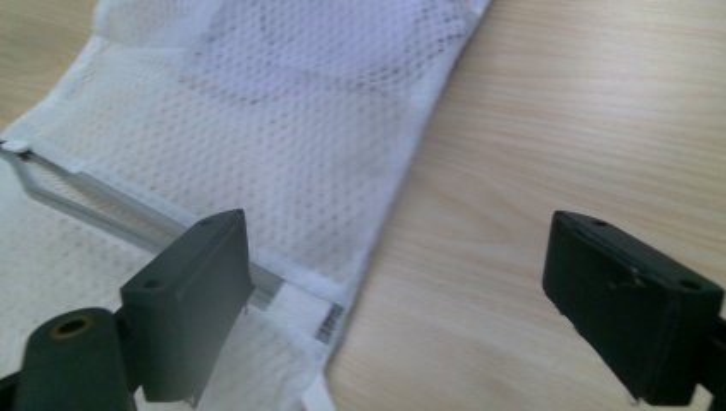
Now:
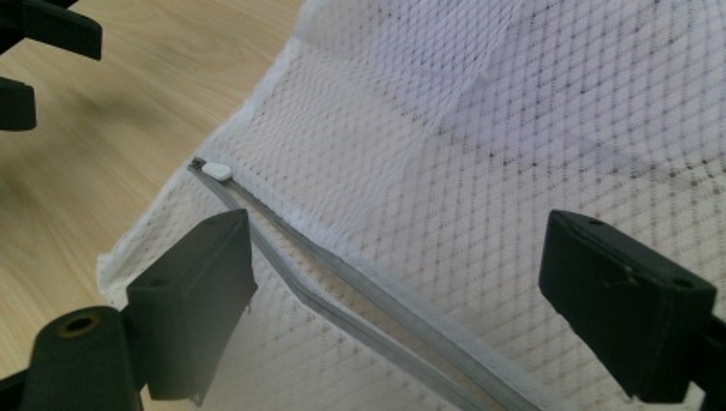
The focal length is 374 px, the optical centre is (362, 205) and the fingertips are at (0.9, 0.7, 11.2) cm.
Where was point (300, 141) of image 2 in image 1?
[91, 112]
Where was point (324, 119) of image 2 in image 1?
[114, 92]
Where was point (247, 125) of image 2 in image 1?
[51, 109]
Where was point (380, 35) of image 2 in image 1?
[167, 25]
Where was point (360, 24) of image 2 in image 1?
[149, 19]
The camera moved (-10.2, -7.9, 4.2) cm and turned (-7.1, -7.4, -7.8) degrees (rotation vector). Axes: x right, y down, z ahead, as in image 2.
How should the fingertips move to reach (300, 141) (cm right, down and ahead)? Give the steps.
Match in image 1: (91, 112)
Lens distortion: small
With the camera's turn undone = (91, 112) rotated by (7.1, 7.4, 7.8) degrees = (166, 38)
Shift in x = 166 − 300 = -134 px
Pixels from centre = 166 − 362 = -196 px
Depth = (focal length × move right − pixels from centre × move ahead) / shift = (374 × (-10.2) − (-196) × 4.2) / (-134) = (-3814.8 − (-823.2)) / (-134) = -2991.6 / (-134) = 22.3 cm
Right of the camera = (x − centre x) × depth / focal length = (300 − 362) × 22.3 / 374 = -3.7 cm
Down from the camera = (y − centre y) × depth / focal length = (141 − 205) × 22.3 / 374 = -3.8 cm
From the fingertips = (right, down, depth) − fingertips = (-3.7, -3.8, 22.3) − (0.9, 0.7, 11.2) = (-4.6, -4.5, 11.1) cm
Between the fingers? no
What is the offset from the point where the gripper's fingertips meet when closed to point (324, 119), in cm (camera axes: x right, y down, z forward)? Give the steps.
Match in image 1: (114, 92)
Lens distortion: small
With the camera's turn undone = (114, 92) rotated by (7.1, 7.4, 7.8) degrees = (188, 20)
Shift in x = 188 − 324 = -136 px
Pixels from centre = 188 − 362 = -174 px
Depth = (focal length × move right − pixels from centre × move ahead) / shift = (374 × (-10.2) − (-174) × 4.2) / (-136) = (-3814.8 − (-730.8)) / (-136) = -3084 / (-136) = 22.7 cm
Right of the camera = (x − centre x) × depth / focal length = (324 − 362) × 22.7 / 374 = -2.3 cm
Down from the camera = (y − centre y) × depth / focal length = (119 − 205) × 22.7 / 374 = -5.2 cm
From the fingertips = (right, down, depth) − fingertips = (-2.3, -5.2, 22.7) − (0.9, 0.7, 11.2) = (-3.2, -5.9, 11.5) cm
Between the fingers? no
